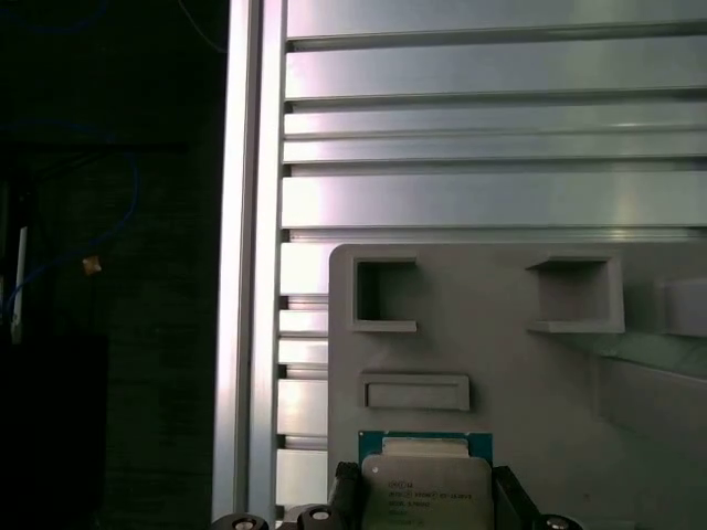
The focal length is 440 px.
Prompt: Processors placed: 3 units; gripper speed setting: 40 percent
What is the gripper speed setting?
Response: The gripper speed setting is 40 percent.

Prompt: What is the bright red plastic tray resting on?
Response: The plastic tray is grey, not red, and it rests on a slotted metal surface.

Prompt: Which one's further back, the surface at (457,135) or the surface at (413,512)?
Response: surface at (457,135)

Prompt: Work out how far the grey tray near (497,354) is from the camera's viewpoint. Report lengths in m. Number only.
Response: 0.234

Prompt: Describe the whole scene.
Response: A gripper at the bottom of the view holds a computer processor above a grey plastic tray with raised, moulded shapes. The tray sits on a shiny metal surface with long grooves. To the left, past the metal edge, is a dark area with a thin blue cable.

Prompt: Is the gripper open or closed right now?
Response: Closed on a computer chip.

